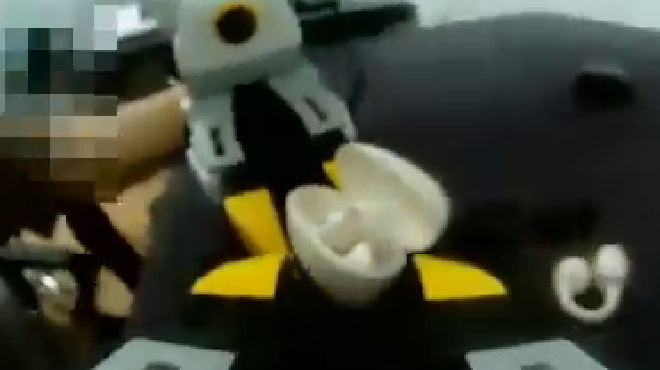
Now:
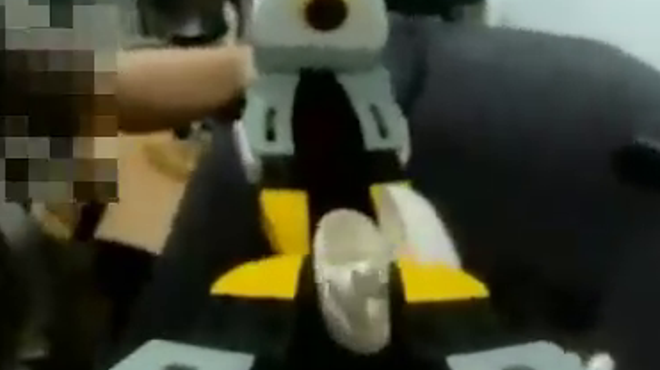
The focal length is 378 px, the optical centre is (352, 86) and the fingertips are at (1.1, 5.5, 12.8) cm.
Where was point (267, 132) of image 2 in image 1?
[216, 148]
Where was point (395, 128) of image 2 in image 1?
[334, 111]
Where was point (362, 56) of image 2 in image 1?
[283, 56]
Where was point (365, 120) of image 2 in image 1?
[303, 111]
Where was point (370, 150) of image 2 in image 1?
[315, 135]
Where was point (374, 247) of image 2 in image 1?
[343, 204]
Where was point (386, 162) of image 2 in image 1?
[334, 141]
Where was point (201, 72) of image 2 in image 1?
[147, 117]
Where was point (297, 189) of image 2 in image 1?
[257, 188]
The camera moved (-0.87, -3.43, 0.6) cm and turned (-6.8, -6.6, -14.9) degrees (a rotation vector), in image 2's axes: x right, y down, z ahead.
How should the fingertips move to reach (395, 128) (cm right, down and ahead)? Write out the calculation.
Match in image 1: (334, 111)
Lens distortion: small
Corrected for the turn = (334, 111) rotated by (6.8, 6.6, 14.9) degrees = (377, 67)
Parallax in y = 67 − 128 = -61 px
Pixels from centre = 67 − 86 = -19 px
Depth = (focal length × move down − pixels from centre × move ahead) / parallax = (378 × (-3.43) − (-19) × 0.6) / (-61) = (-1296.54 − (-11.4)) / (-61) = -1285.14 / (-61) = 21.1 cm
Right of the camera = (x − centre x) × depth / focal length = (395 − 352) × 21.1 / 378 = 2.4 cm
Down from the camera = (y − centre y) × depth / focal length = (128 − 86) × 21.1 / 378 = 2.3 cm
Offset = (right, down, depth) − fingertips = (2.4, 2.3, 21.1) − (1.1, 5.5, 12.8) = (1.3, -3.2, 8.3) cm
Between the fingers? no
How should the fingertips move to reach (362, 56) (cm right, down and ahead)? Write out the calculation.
Match in image 1: (283, 56)
Lens distortion: small
Corrected for the turn = (283, 56) rotated by (6.8, 6.6, 14.9) degrees = (342, 0)
Parallax in y = 0 − 56 = -56 px
Pixels from centre = 0 − 86 = -86 px
Depth = (focal length × move down − pixels from centre × move ahead) / parallax = (378 × (-3.43) − (-86) × 0.6) / (-56) = (-1296.54 − (-51.6)) / (-56) = -1244.94 / (-56) = 22.2 cm
Right of the camera = (x − centre x) × depth / focal length = (362 − 352) × 22.2 / 378 = 0.6 cm
Down from the camera = (y − centre y) × depth / focal length = (56 − 86) × 22.2 / 378 = -1.8 cm
Offset = (right, down, depth) − fingertips = (0.6, -1.8, 22.2) − (1.1, 5.5, 12.8) = (-0.5, -7.3, 9.4) cm
Between the fingers? no
